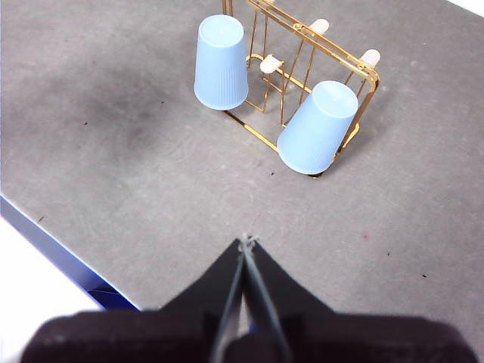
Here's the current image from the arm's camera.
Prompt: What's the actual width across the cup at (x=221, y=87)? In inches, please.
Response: Around 2.5 in, I'd say.

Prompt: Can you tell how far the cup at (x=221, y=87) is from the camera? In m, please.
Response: Around 0.450 m.

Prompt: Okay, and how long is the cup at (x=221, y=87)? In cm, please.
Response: It comes to about 11.8 cm.

